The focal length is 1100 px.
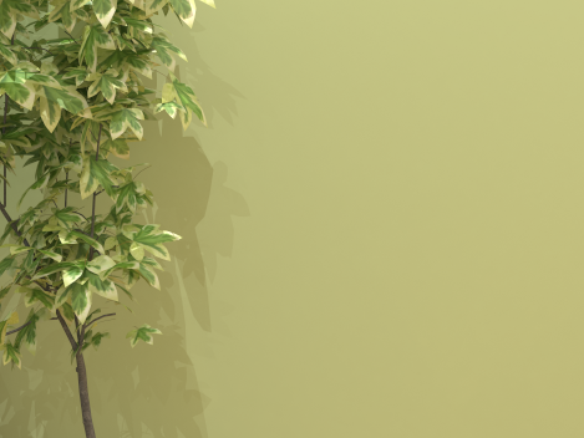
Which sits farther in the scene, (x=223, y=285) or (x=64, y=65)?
(x=223, y=285)

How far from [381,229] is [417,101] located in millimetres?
325

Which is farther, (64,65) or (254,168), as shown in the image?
(254,168)

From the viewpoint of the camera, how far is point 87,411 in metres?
2.28

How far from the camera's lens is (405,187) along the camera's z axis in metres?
2.69

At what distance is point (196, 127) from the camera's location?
2.56 m

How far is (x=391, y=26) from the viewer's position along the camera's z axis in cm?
260

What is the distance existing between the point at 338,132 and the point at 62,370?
2.83 ft

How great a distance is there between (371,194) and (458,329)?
0.42 metres

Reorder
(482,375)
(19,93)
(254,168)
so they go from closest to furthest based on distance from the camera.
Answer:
(19,93) < (254,168) < (482,375)

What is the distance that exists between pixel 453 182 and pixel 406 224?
0.16 meters

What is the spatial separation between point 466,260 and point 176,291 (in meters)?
0.73

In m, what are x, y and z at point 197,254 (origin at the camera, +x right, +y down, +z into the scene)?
(-0.22, 0.08, 2.63)

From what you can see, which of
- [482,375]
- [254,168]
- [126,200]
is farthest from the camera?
[482,375]

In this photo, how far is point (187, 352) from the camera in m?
2.67

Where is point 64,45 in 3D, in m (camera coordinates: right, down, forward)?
(-0.45, -0.34, 2.15)

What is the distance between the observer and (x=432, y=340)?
2795 mm

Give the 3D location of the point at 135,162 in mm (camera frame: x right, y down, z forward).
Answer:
(-363, -132, 2551)

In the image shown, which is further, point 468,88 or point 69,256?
point 468,88

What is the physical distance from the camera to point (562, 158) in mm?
2759

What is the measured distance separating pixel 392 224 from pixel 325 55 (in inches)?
17.7

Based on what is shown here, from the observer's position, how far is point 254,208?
263cm

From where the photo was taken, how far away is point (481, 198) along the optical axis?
274 centimetres
